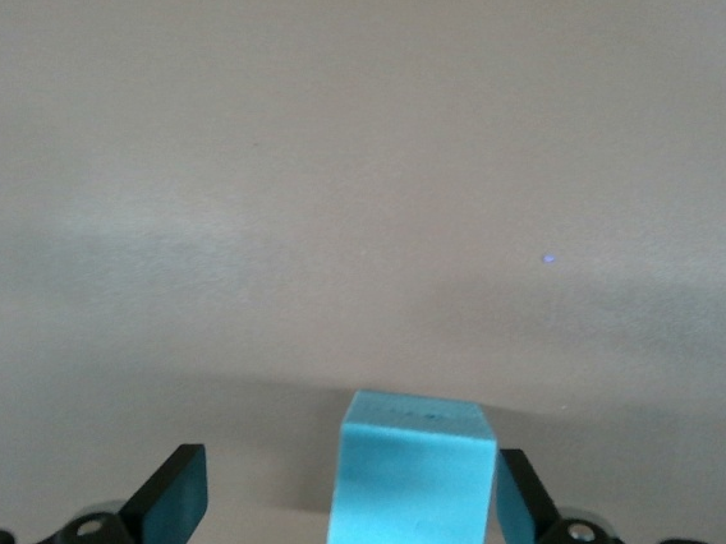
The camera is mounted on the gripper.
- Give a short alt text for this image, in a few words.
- Light blue block near black gripper fingers
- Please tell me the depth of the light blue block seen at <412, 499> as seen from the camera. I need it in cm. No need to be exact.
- 19 centimetres
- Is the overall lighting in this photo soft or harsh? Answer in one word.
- Soft
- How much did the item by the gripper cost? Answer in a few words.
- Can't tell from the photo
